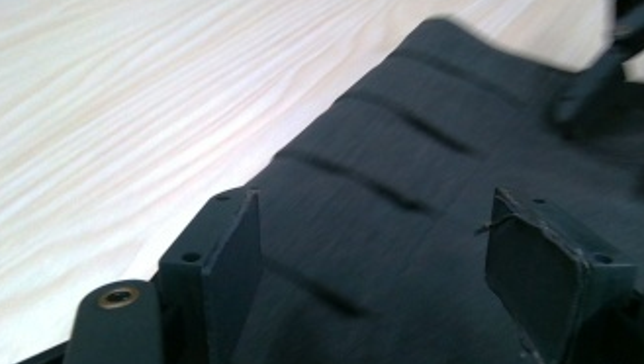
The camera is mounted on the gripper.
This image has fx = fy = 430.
is the camera less than 8 cm away from the cloth at x=435, y=257
Answer: No
is the point at x=247, y=198 further away than 4.1 cm from cam
Answer: Yes
How far does the camera sit from the point at x=237, y=216?
Answer: About 9.1 cm from the camera.
Estimate the camera's range to the point at x=478, y=149.
Answer: Around 22.3 cm.
How far does the camera sit from the point at x=263, y=114?
Answer: I'd estimate 24.5 cm.
The point at x=455, y=267: more than 30 cm from the lens or not?
Answer: No
